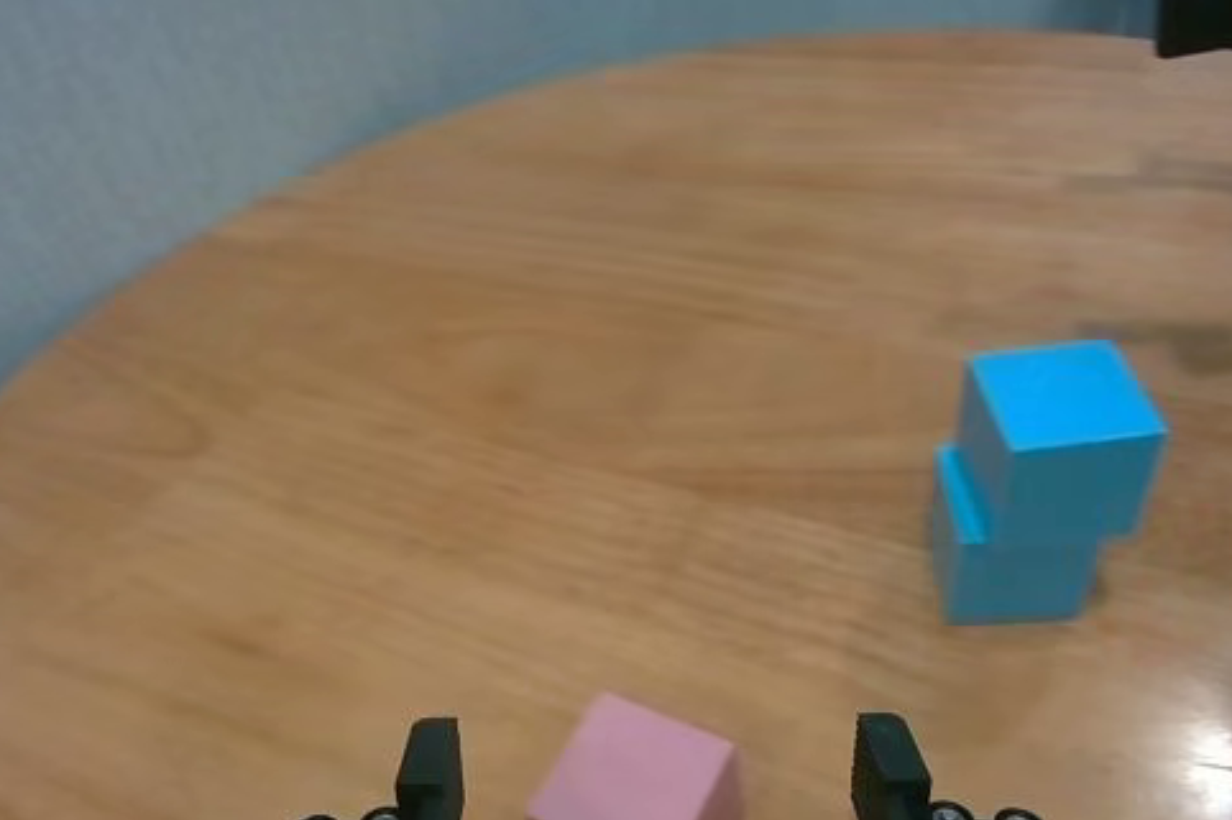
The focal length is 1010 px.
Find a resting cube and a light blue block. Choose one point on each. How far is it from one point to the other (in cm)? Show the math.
Resting cube: pixel (637, 813), depth: about 18.3 cm
Light blue block: pixel (1062, 435), depth: about 19.2 cm
Offset across the image: about 10.8 cm
Depth offset = 19.2 - 18.3 = 0.9 cm
Straight-line distance = sqrt(offset across the image^2 + depth offset^2) = sqrt(10.8^2 + 0.9^2) = 10.8 cm
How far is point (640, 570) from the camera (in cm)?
26.4
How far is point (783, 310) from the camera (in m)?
0.332
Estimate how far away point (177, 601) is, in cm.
28.3
